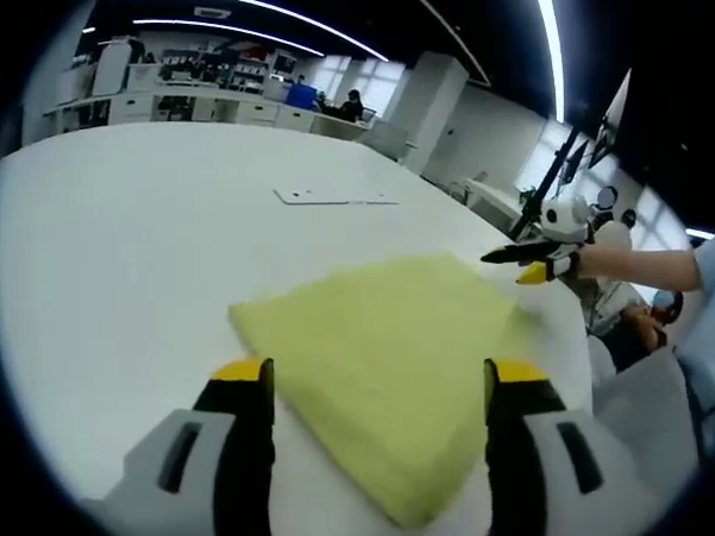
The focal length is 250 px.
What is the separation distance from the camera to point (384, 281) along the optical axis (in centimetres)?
29.5

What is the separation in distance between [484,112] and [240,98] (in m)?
4.36

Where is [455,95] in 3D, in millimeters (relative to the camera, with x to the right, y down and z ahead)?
(1709, -3111, 3493)

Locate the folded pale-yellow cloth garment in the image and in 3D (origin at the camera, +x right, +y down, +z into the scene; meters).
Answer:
(389, 352), at (0.027, 0.075, 0.212)

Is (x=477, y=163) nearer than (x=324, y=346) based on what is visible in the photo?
No

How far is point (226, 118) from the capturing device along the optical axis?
177.1 cm

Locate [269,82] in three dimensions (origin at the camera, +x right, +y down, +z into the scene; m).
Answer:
(-1.034, -2.041, 2.112)

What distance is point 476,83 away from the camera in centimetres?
364.0

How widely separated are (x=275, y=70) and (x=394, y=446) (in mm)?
5482

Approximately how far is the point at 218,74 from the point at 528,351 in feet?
20.91

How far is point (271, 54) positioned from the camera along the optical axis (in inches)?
159.64

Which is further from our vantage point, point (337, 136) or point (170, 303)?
point (337, 136)

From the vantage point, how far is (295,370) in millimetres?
168

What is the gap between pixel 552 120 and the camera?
293.1cm

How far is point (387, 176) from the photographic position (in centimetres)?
73.4

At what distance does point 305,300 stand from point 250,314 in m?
0.05

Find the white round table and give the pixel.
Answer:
(126, 239)

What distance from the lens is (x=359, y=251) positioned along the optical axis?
331 mm

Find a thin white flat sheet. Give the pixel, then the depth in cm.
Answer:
[339,196], 45.8 cm
